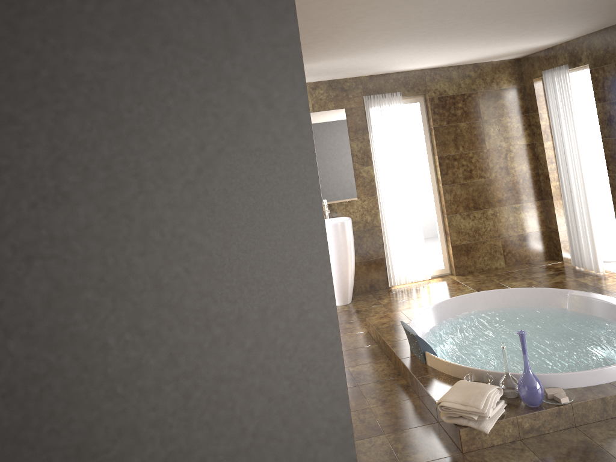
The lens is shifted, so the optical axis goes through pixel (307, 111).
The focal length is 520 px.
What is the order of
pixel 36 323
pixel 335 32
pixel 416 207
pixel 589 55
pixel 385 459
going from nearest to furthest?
1. pixel 36 323
2. pixel 385 459
3. pixel 335 32
4. pixel 589 55
5. pixel 416 207

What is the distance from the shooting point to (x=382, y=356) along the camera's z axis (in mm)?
4169

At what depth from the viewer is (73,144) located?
6.78 ft

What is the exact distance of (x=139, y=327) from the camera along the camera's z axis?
204cm

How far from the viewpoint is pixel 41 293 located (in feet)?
6.56

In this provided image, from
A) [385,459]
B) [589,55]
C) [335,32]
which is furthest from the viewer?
[589,55]

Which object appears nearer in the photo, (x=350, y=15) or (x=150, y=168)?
(x=150, y=168)

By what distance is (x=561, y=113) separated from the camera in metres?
5.81

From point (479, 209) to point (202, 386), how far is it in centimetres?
490

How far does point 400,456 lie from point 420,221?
3.46 metres

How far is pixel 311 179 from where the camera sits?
86.0 inches

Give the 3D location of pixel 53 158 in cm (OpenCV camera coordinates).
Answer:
(-100, 19, 205)

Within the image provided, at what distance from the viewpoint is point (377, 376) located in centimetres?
383

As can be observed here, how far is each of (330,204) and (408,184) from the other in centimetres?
96

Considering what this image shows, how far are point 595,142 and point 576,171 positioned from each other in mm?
675

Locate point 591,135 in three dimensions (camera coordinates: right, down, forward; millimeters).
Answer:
(3329, 277, 6102)

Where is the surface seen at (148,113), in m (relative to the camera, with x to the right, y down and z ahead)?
(-0.65, 0.01, 2.12)

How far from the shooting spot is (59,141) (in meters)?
2.06

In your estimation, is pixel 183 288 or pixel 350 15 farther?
pixel 350 15

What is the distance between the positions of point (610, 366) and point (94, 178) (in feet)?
10.2

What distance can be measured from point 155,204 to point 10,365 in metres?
0.79

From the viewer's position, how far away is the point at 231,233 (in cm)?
212

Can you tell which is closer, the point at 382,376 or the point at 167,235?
the point at 167,235
